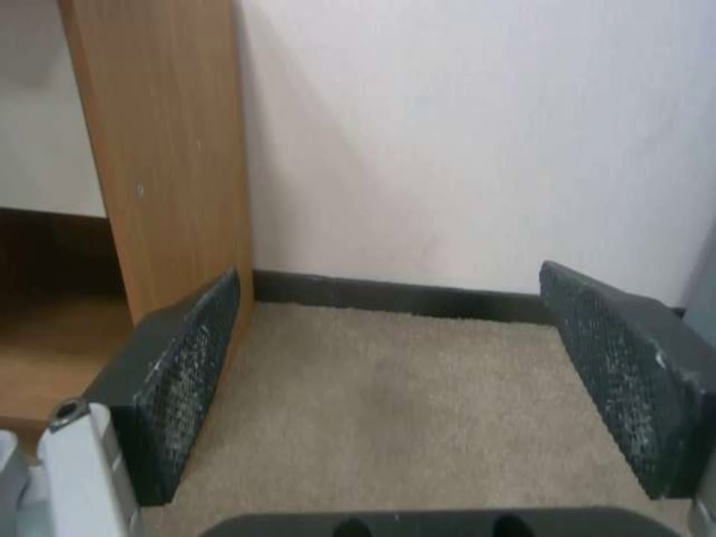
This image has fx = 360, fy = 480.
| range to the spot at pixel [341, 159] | 65.1 cm. |
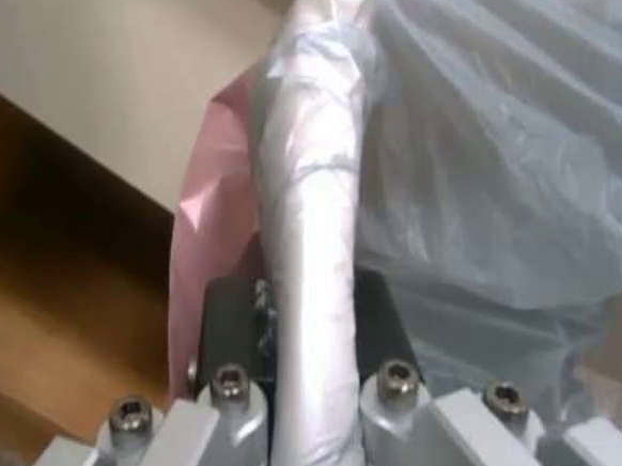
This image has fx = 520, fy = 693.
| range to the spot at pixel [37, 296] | 52.8 cm. |
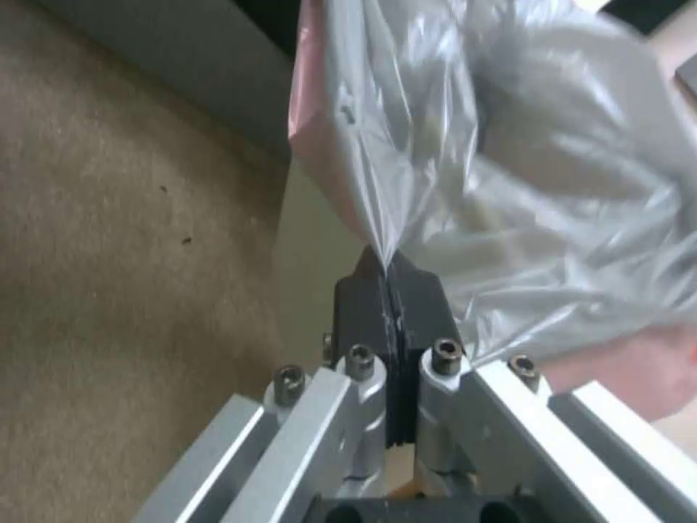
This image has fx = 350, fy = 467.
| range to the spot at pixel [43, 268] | 41.8 cm. |
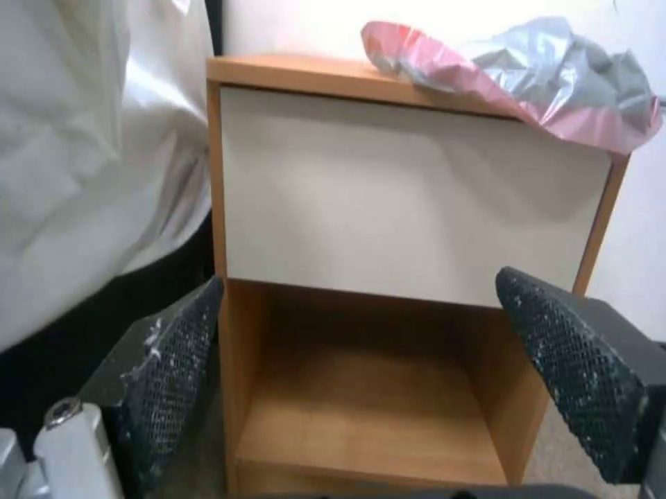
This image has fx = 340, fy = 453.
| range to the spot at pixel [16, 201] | 15.2 cm. |
